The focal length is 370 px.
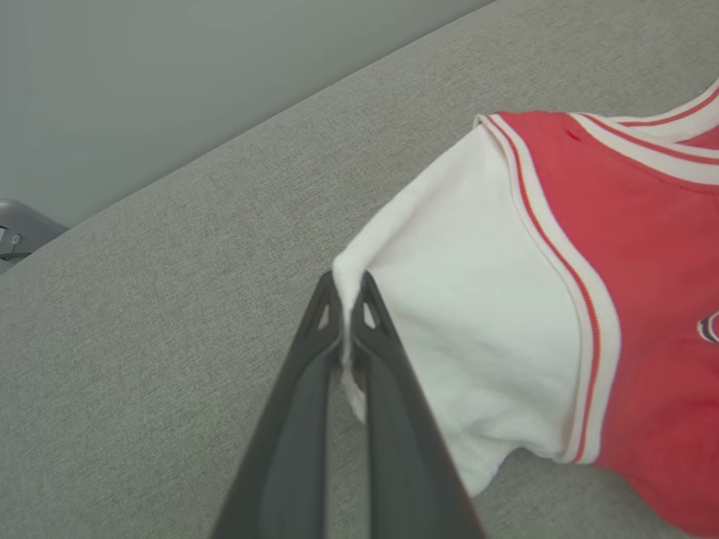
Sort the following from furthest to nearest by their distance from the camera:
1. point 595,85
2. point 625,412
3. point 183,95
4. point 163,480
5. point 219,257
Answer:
point 183,95, point 595,85, point 219,257, point 163,480, point 625,412

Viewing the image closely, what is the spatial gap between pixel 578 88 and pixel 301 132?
0.657 feet

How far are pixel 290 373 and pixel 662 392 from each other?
182mm

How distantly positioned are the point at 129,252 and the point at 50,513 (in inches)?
6.48

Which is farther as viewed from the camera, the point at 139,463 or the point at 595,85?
the point at 595,85

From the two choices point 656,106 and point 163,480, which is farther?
point 656,106

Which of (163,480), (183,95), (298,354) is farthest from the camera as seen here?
(183,95)

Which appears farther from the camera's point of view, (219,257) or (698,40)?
(698,40)

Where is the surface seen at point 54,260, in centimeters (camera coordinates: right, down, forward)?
(-24.0, -0.7, 26.5)

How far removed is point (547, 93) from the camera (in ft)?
0.85

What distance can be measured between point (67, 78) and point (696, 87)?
559 mm

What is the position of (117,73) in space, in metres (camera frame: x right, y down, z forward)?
(-0.269, -0.219, 0.374)

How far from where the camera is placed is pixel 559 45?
28.0 cm

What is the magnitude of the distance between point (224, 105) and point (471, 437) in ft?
1.60

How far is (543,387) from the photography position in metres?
0.15

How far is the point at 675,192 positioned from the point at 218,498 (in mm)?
290

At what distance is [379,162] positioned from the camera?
0.25m

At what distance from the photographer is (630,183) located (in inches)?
7.70

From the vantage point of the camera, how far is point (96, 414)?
0.21 metres

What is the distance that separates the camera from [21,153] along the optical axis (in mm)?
395

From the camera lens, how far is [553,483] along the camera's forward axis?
0.588ft

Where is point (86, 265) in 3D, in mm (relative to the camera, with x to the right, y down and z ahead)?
(-202, -3, 253)

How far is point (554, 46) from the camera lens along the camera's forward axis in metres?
0.28
